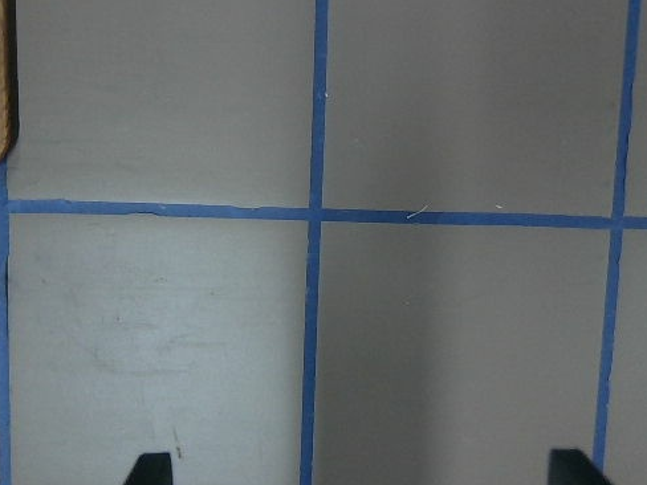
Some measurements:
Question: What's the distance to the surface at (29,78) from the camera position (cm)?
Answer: 45.9

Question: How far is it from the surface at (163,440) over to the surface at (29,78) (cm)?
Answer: 30.0

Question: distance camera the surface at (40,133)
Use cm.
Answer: 46.3

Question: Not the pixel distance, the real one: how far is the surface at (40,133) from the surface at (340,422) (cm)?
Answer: 32.5

